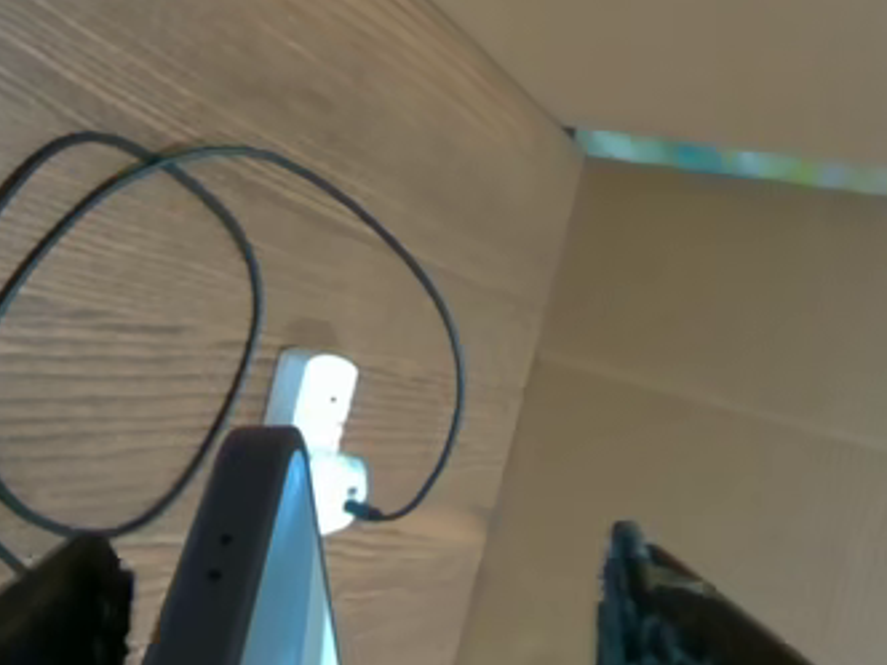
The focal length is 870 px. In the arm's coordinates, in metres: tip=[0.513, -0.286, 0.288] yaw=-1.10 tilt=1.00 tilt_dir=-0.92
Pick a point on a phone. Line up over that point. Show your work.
Phone: at (263, 588)
Spot straight below the gripper: (316, 555)
Error right in the image ≈ -0.014 m
Error up in the image ≈ 0.006 m, ignoring height (the point only appears below the landing spot because of the viewpoint)
Image right, in the arm's axes = (cos(yaw), sin(yaw)) = (cos(-1.10), sin(-1.10)) = (0.454, -0.891)
Image up, in the arm's axes = (-sin(yaw), cos(yaw)) = (0.891, 0.454)
Move = error right * image right + error up * image up = -0.014 * (0.454, -0.891) + 0.006 * (0.891, 0.454) = (-0.001, 0.015) m
New position = tip + move = (0.513, -0.286) + (-0.001, 0.015) = (0.512, -0.271) m
Length of the move = sqrt((-0.001)^2 + 0.015^2) = 0.015 m
Already lined up (within 0.02 m)? 0.015 < 0.02, so yes
